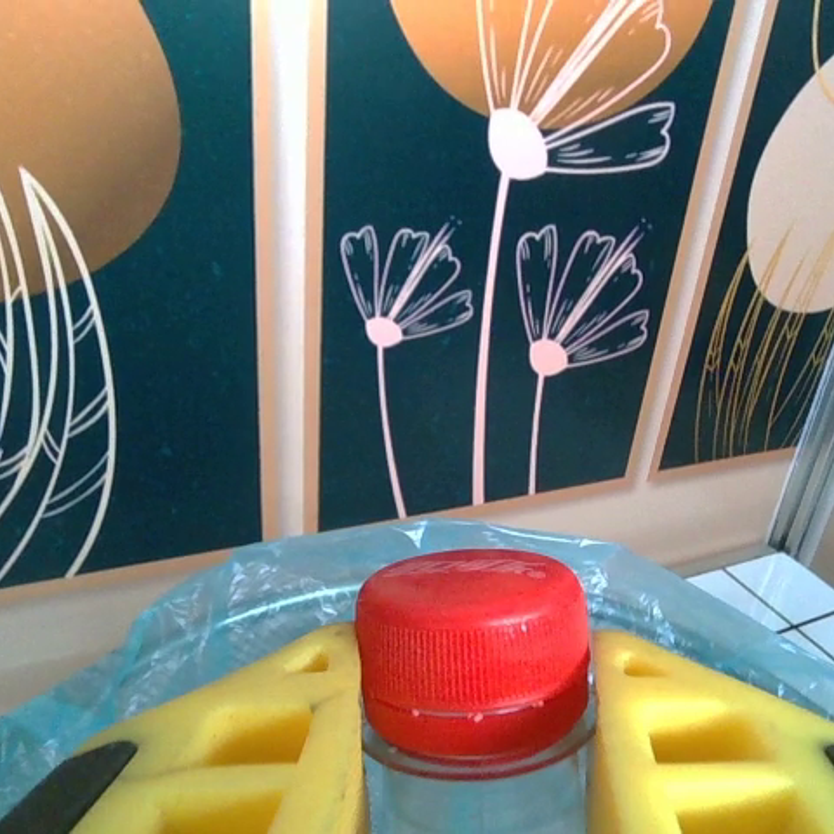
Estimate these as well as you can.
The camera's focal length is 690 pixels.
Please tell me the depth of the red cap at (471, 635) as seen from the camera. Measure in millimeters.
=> 79
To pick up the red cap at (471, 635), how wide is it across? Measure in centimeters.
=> 2.9
